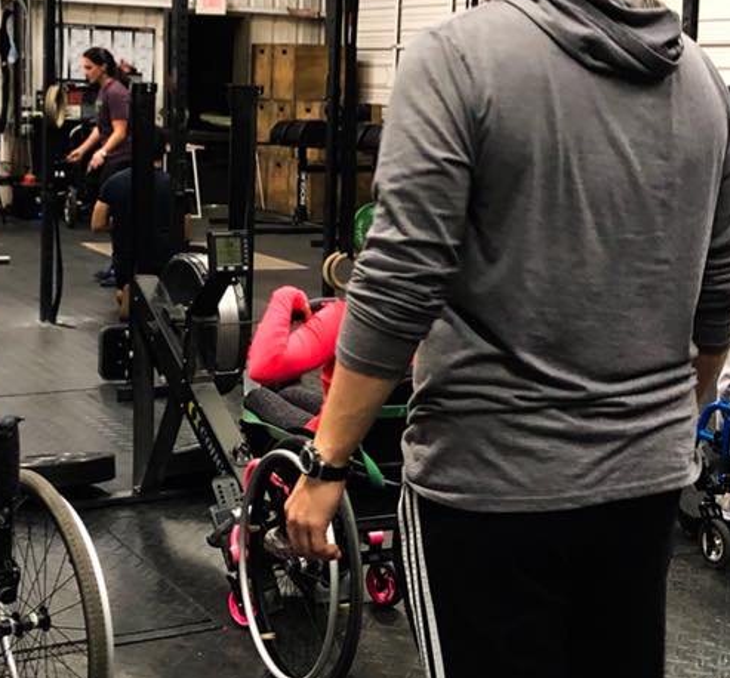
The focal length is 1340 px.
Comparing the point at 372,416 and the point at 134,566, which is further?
the point at 134,566

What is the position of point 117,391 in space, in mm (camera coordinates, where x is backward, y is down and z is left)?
(-5014, 193, 921)

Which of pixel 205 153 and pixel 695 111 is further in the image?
pixel 205 153

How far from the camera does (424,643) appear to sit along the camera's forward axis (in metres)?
1.40

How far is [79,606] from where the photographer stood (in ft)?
10.7

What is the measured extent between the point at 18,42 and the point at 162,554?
22.2ft

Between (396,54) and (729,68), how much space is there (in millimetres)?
3542

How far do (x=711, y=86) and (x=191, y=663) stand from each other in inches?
75.7

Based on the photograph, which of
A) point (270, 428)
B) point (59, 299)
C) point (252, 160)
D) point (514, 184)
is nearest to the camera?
point (514, 184)

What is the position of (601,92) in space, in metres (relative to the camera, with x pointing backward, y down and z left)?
(-1.28, -0.24, -0.23)

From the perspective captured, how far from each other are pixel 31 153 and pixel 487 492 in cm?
1060

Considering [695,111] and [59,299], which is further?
[59,299]

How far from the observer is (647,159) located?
1.31m

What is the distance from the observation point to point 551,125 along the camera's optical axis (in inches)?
49.2

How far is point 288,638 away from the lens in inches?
117

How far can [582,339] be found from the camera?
4.26 ft

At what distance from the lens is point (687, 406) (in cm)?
141

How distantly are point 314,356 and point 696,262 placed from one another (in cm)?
149

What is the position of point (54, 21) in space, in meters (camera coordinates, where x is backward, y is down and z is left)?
(-6.95, -1.67, 1.64)

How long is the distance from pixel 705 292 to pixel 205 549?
2292mm

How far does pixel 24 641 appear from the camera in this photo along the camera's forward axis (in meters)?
2.79

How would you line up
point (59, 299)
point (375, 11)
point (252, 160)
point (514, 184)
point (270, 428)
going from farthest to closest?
1. point (375, 11)
2. point (59, 299)
3. point (252, 160)
4. point (270, 428)
5. point (514, 184)

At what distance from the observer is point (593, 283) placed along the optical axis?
1.29 metres
